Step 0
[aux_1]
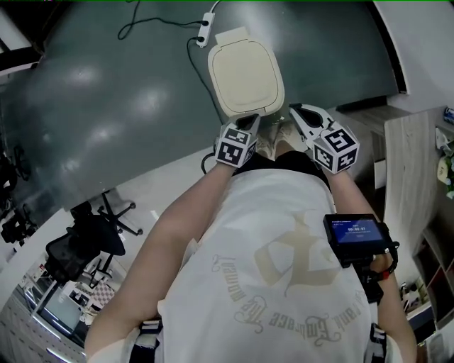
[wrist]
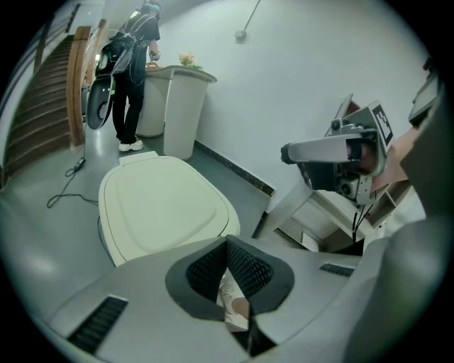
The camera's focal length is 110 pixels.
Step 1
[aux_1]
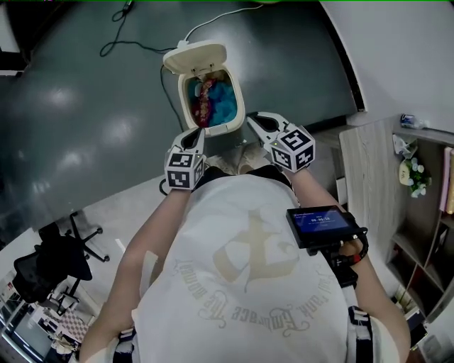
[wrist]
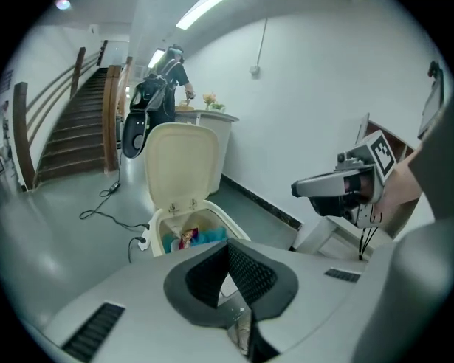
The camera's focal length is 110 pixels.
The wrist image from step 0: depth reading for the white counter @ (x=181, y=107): 27.4 inches
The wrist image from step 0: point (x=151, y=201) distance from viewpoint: 6.1 inches
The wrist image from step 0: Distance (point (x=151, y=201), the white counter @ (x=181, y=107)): 33.2 inches
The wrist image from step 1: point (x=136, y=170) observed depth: 49.2 inches
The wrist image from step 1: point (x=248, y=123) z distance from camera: 42.9 inches
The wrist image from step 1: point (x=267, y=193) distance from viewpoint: 43.1 inches
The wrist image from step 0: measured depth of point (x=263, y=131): 33.4 inches
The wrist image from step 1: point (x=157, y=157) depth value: 9.2 inches
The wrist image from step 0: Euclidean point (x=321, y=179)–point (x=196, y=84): 36.7 inches
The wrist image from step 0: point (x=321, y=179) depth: 5.6 inches
